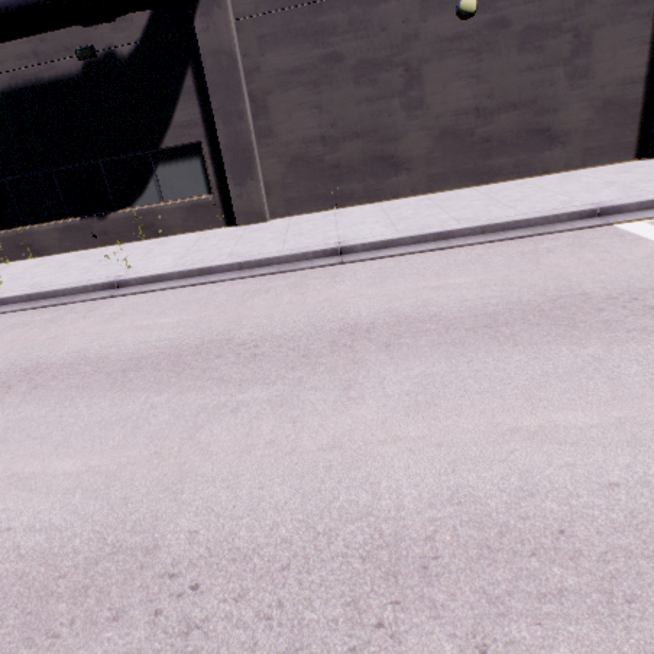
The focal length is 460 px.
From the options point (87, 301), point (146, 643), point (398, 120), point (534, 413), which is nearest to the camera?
point (146, 643)

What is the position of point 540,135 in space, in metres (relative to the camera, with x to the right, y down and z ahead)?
(5.42, -4.97, 12.75)

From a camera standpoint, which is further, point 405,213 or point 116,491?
point 405,213

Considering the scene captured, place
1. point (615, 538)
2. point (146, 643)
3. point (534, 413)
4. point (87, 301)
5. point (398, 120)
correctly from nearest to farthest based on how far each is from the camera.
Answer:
point (146, 643), point (615, 538), point (534, 413), point (87, 301), point (398, 120)

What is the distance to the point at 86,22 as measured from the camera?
1015cm

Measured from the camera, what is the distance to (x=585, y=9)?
1163 centimetres

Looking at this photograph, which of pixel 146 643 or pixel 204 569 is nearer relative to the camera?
pixel 146 643

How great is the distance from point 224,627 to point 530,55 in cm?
1362

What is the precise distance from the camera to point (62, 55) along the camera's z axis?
11.4 meters

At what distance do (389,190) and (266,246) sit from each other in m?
4.45

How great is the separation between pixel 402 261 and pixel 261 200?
5505 mm

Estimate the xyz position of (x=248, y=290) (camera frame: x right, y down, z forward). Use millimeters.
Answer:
(-1571, -717, 8866)

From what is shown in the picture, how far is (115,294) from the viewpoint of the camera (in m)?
9.62

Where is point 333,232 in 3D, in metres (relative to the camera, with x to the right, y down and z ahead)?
(0.09, -2.22, 10.94)

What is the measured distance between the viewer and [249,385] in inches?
221

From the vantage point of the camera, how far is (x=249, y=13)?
11.3 metres

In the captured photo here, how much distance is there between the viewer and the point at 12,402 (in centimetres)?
593

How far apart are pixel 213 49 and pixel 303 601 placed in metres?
12.3

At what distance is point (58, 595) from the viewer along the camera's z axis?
3209mm

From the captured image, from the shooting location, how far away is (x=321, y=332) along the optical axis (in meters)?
6.74

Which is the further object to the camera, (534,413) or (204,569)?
(534,413)

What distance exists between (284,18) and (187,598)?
12.5 m

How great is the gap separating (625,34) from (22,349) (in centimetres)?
1498
